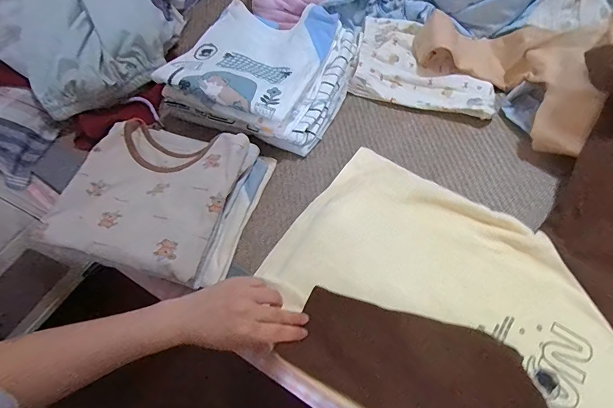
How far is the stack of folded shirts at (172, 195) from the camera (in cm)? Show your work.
Endpoints: (80, 165), (245, 226)
Real size ~ 24.7 cm
Apparent size = sqrt((245 - 80)**2 + (226 - 165)**2) = 176 px
Focal length ~ 370 px
Distance = focal length * real size / apparent size = 370 * 24.7 / 176 = 51.9 cm
